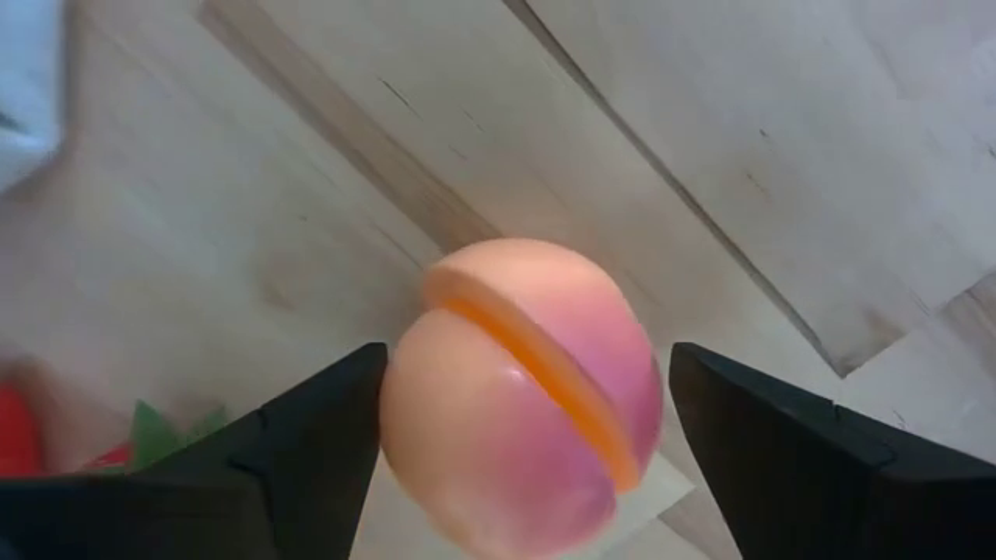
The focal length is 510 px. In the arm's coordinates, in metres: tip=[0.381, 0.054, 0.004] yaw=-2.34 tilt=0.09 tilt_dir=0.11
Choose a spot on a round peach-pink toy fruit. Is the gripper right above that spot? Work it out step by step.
Round peach-pink toy fruit: pixel (522, 395)
Where the gripper would land: (545, 364)
Error right in the image ≈ -0.005 m
Error up in the image ≈ 0.005 m (measured in the arm's xy plane; from this camera angle, the point appears below the landing spot)
Image right, in the arm's axes = (cos(yaw), sin(yaw)) = (cos(-2.34), sin(-2.34)) = (-0.696, -0.718)
Image up, in the arm's axes = (-sin(yaw), cos(yaw)) = (0.718, -0.696)
Move = error right × image right + error up × image up = -0.005 × (-0.696, -0.718) + 0.005 × (0.718, -0.696) = (0.007, 0.000) m
New position = tip + move = (0.381, 0.054) + (0.007, 0.000) = (0.388, 0.054) m
Length of the move = √(0.007² + 0.000²) = 0.007 m
Lined up (within 0.02 m)? 0.007 < 0.02, so yes
